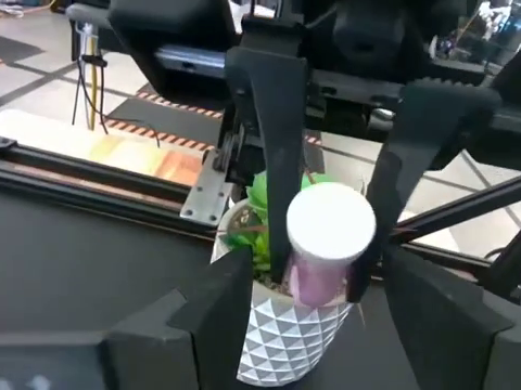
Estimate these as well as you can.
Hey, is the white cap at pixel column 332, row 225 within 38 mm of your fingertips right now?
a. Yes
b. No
a
